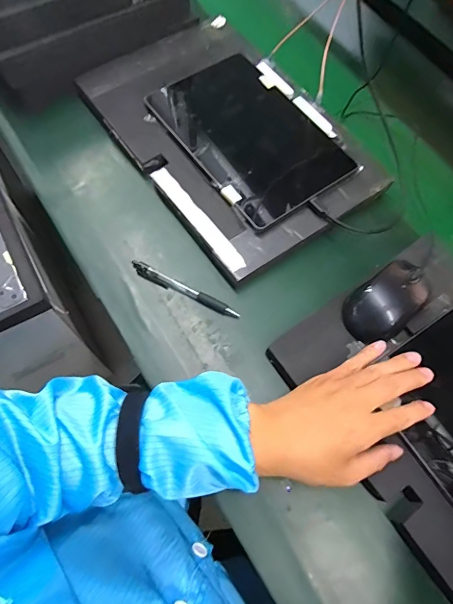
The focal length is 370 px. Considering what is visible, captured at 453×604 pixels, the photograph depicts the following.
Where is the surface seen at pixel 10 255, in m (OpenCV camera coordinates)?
(-0.322, -0.069, 0.558)

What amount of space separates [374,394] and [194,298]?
0.714ft

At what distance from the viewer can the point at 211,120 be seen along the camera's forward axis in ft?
1.632

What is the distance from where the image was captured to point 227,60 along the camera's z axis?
0.543 m

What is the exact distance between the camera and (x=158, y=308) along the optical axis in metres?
0.435

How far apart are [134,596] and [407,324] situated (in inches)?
14.60

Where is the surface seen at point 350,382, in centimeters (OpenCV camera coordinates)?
(11.6, 7.5, 34.8)

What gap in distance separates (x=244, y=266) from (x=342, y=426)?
203 millimetres

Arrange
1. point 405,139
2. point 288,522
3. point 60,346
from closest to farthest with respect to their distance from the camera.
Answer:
point 288,522 → point 405,139 → point 60,346

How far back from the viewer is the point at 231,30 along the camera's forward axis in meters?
0.590

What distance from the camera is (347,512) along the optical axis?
14.30 inches

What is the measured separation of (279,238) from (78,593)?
39.0 centimetres

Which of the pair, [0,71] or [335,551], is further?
[0,71]

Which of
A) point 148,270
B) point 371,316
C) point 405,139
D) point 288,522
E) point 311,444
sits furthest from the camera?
point 405,139

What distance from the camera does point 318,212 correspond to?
463mm

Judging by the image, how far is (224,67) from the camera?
538 mm

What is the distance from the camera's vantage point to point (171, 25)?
0.553 meters

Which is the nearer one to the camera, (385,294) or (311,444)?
(311,444)

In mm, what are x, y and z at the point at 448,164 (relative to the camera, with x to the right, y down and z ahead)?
(439, -273, 739)

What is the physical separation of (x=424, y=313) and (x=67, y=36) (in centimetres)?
57.0

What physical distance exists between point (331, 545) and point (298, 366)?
0.561 feet

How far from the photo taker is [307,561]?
354 millimetres

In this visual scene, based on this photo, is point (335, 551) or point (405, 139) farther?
point (405, 139)
